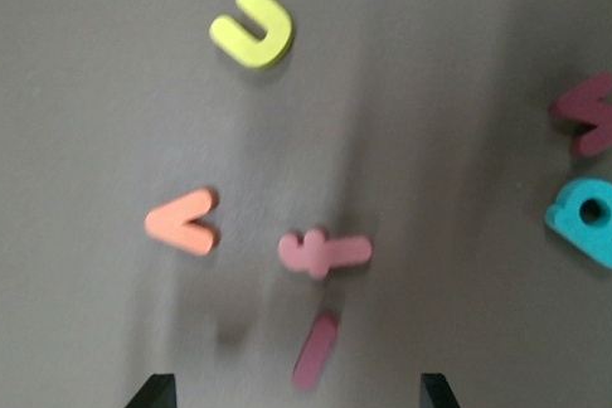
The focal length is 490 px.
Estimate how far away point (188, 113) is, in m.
0.18
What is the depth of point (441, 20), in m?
0.17
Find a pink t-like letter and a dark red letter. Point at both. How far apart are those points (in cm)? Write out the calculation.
Pink t-like letter: pixel (323, 252), depth ≈ 17.6 cm
Dark red letter: pixel (595, 112), depth ≈ 17.1 cm
Gap in the image plane ≈ 10.8 cm
Depth gap = 17.6 - 17.1 = 0.5 cm
Straight-line distance = √(gap in the image plane² + depth gap²) = √(10.8² + 0.5²) = 10.8 cm
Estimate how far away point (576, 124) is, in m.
0.18
